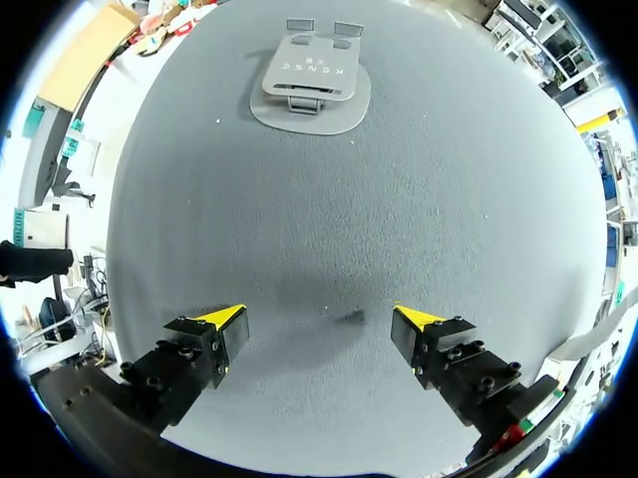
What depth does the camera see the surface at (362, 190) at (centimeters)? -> 12.2 centimeters
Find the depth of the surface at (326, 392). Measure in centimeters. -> 11.8 centimeters
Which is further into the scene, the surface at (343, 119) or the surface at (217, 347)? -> the surface at (343, 119)
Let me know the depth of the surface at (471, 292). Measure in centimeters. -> 12.2 centimeters
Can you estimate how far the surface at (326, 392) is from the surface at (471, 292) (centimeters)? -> 12.8 centimeters
